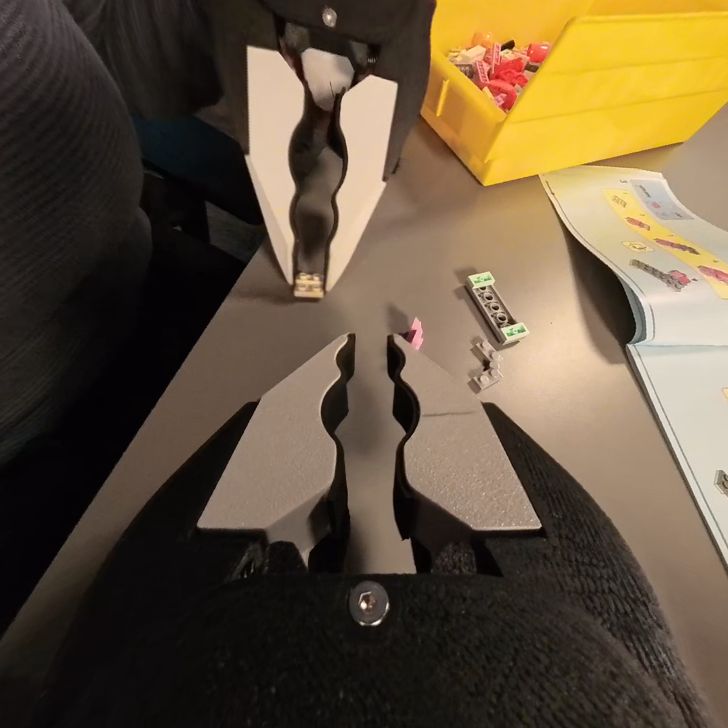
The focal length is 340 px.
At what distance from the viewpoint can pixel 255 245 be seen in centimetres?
107.2

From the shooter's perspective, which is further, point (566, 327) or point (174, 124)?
point (174, 124)

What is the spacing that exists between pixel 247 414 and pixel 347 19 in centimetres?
16.9

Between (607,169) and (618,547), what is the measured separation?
359 millimetres

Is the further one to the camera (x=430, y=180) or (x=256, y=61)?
(x=430, y=180)

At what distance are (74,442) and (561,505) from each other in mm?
305

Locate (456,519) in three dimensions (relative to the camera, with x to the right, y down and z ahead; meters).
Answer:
(0.018, 0.030, 0.064)

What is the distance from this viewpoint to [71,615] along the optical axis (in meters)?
0.122

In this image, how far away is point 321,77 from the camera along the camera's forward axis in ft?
0.568

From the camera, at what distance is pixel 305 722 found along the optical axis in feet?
0.129

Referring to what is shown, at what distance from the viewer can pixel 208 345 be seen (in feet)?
0.582

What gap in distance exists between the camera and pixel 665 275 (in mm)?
209

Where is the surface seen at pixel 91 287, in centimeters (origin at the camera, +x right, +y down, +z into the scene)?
(-17.6, -4.9, 22.5)

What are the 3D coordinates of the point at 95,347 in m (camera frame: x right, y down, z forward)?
(-0.189, -0.011, 0.245)

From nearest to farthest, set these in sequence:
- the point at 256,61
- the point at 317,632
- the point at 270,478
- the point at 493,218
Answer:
1. the point at 317,632
2. the point at 270,478
3. the point at 256,61
4. the point at 493,218

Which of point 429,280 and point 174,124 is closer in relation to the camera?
point 429,280

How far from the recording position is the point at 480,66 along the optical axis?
32.5 cm

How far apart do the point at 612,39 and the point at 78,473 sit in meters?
0.429

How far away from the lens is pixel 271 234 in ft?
0.599

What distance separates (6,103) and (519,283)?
270 mm

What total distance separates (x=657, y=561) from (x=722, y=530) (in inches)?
1.67

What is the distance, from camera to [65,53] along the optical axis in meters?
0.169

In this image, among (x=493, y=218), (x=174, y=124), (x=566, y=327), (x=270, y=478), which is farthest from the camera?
(x=174, y=124)
